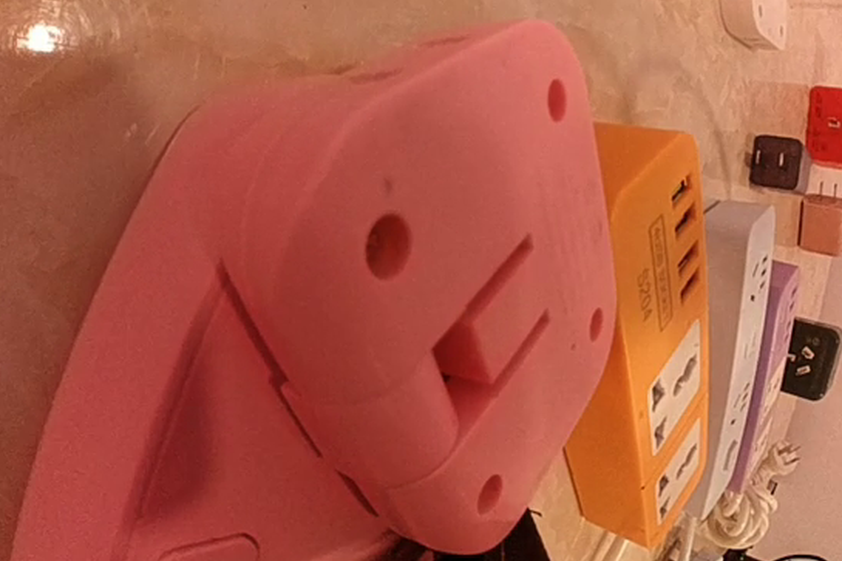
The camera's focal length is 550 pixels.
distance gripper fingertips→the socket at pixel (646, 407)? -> 56mm.
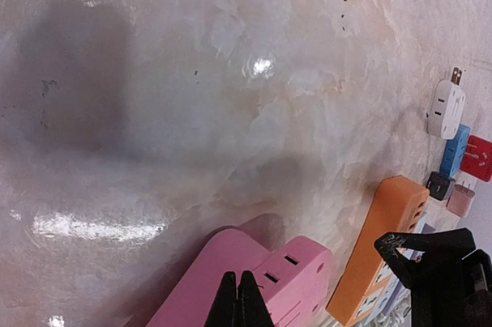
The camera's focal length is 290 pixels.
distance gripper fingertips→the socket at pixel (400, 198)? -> 172mm.
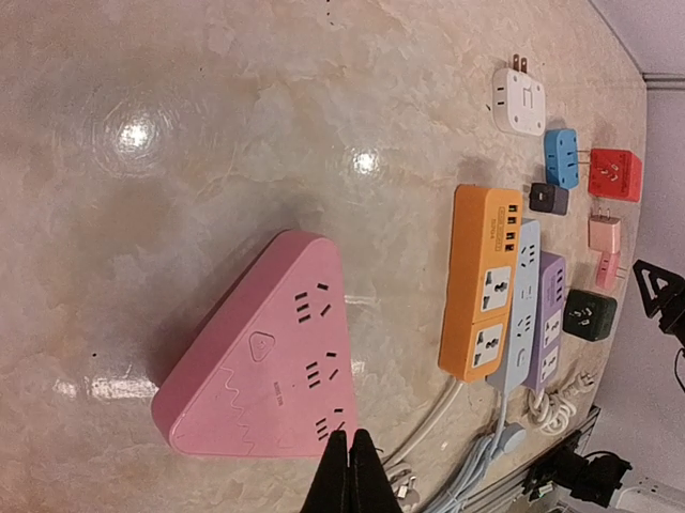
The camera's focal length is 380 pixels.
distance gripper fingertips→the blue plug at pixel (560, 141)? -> 365mm.
